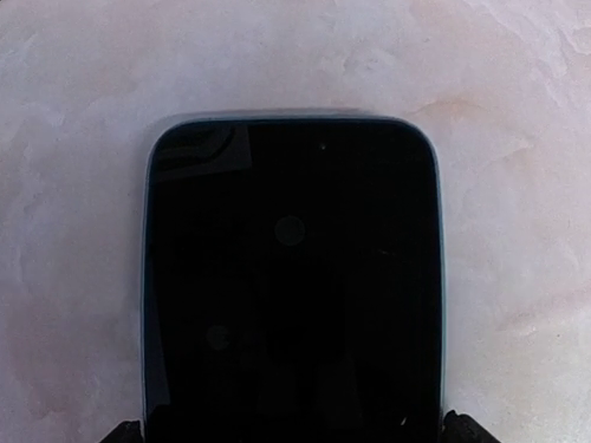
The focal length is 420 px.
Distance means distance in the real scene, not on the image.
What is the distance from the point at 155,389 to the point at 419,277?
72mm

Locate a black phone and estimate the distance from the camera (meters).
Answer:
(291, 307), 0.099 meters

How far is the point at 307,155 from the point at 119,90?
0.060 m

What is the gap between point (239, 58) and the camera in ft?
0.375

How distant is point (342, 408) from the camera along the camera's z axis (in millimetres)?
94

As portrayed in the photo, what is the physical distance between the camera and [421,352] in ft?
0.319

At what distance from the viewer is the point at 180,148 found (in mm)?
107

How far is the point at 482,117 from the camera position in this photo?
111mm

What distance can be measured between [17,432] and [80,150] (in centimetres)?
8.7

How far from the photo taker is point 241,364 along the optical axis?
9.6 centimetres

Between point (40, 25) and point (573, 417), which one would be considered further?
point (40, 25)

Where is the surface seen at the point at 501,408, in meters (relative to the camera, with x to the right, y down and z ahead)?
(0.056, 0.050, 0.095)

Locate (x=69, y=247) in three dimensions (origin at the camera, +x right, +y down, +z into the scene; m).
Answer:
(-0.063, 0.007, 0.104)

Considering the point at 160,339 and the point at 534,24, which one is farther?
the point at 534,24

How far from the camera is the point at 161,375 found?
9.6 centimetres

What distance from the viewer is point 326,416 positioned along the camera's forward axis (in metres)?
0.094

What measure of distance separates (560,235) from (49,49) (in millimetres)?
173
